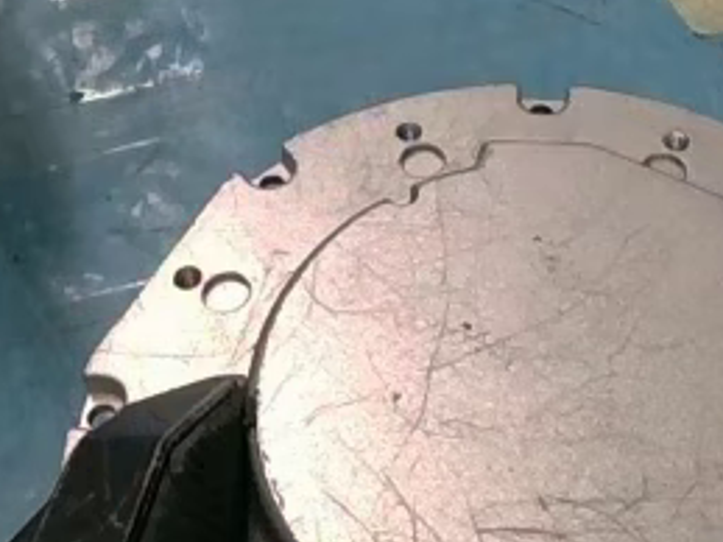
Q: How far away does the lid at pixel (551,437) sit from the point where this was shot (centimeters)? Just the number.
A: 9.3
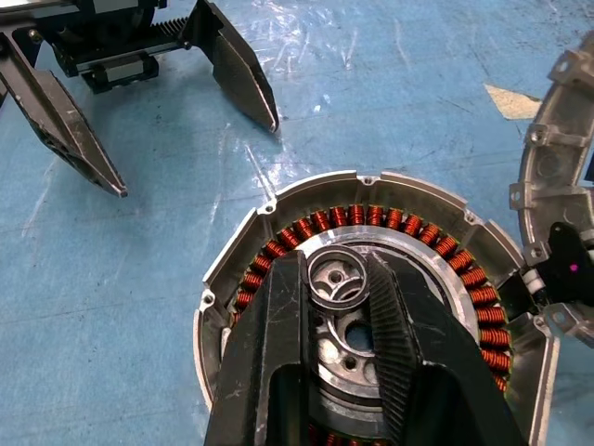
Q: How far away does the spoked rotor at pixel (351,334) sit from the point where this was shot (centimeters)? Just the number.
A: 10.3
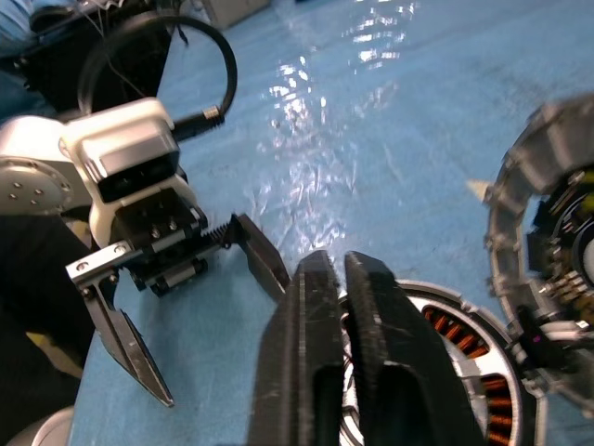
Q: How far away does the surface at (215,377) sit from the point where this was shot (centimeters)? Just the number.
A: 19.2
